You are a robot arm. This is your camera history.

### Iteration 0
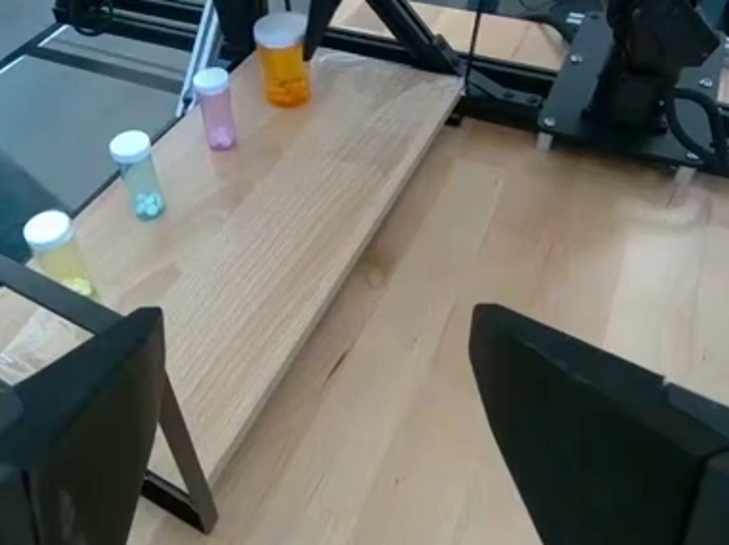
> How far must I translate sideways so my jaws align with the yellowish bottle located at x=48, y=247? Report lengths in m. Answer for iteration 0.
0.143 metres left

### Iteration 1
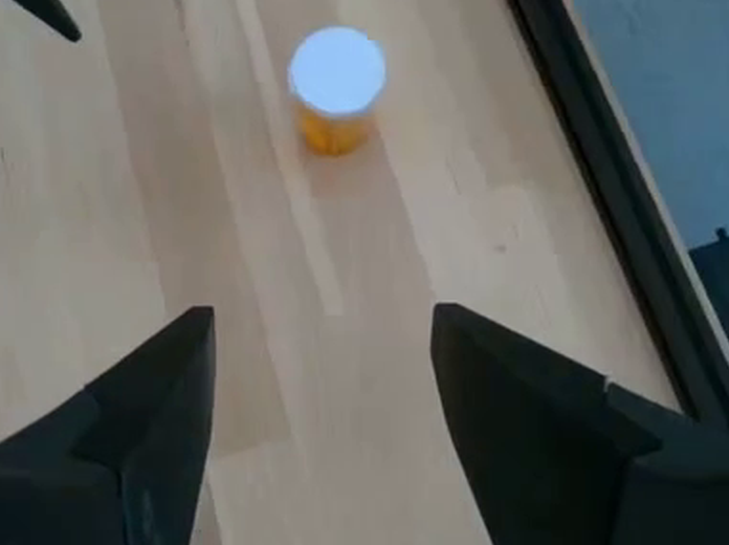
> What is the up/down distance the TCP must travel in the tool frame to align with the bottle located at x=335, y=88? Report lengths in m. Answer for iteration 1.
0.014 metres up
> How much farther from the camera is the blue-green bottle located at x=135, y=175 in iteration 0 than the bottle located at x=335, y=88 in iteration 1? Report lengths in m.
0.122 metres
